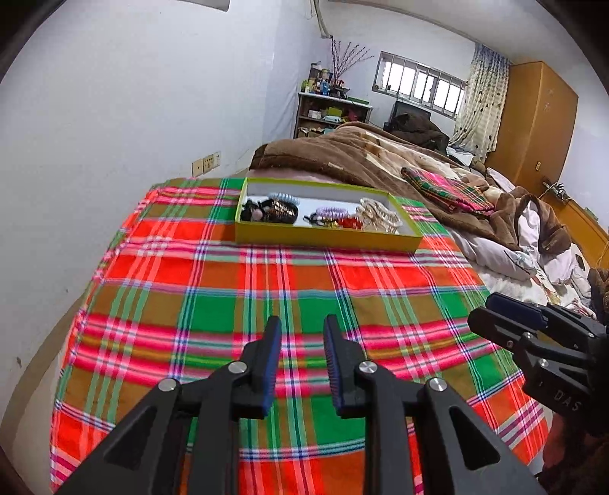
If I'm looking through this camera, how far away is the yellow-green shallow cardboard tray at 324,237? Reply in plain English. Measured from the camera, the yellow-green shallow cardboard tray at 324,237 is 0.305 metres away.
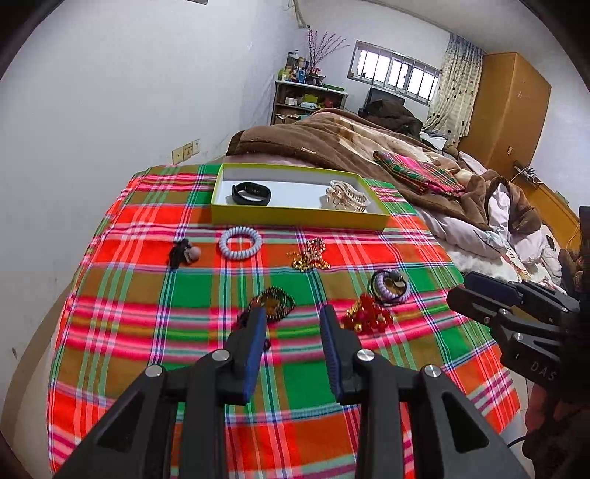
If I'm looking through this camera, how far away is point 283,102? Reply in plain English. Measured from the camera, point 283,102 is 2.007 metres away.
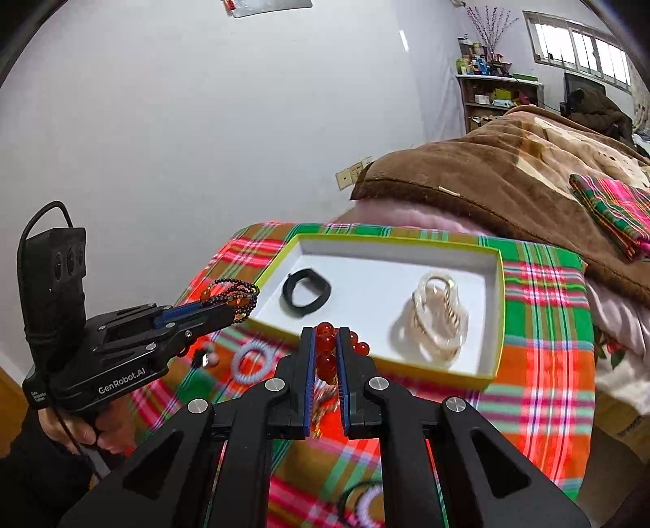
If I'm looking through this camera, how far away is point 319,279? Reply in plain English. Measured from the camera, point 319,279 is 0.300 metres away.
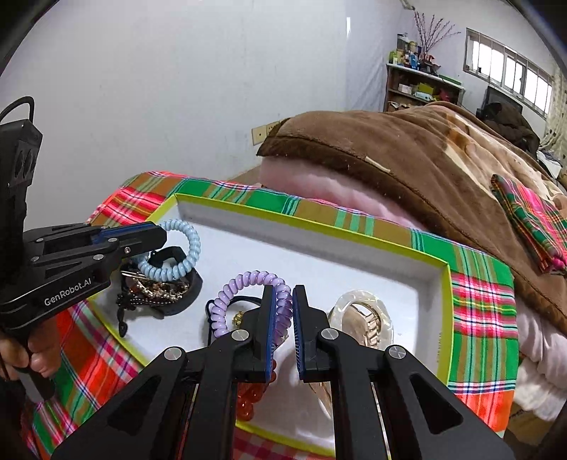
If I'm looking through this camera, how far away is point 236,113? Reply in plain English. Measured from the camera, point 236,113 is 0.851 metres away.
